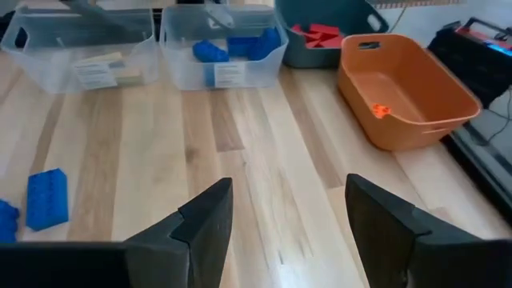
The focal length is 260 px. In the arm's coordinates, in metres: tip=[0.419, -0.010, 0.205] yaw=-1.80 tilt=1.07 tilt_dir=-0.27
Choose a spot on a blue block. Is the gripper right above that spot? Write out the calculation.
Blue block: at (46, 189)
Spot straight below the gripper: below the image
Offset right in the image: about -0.245 m
Offset up in the image: about 0.094 m
Image right, in the arm's axes = (cos(yaw), sin(yaw)) = (cos(-1.80), sin(-1.80)) = (-0.227, -0.974)
Image up, in the arm's axes = (-sin(yaw), cos(yaw)) = (0.974, -0.227)
Move = offset right * image right + offset up * image up = -0.245 * (-0.227, -0.974) + 0.094 * (0.974, -0.227) = (0.147, 0.217) m
Target = tip + move = (0.419, -0.010) + (0.147, 0.217) = (0.566, 0.207) m
Distance to move = sqrt(0.147^2 + 0.217^2) = 0.262 m
Lined up (within 0.02 m)? 0.262 >= 0.02, so no
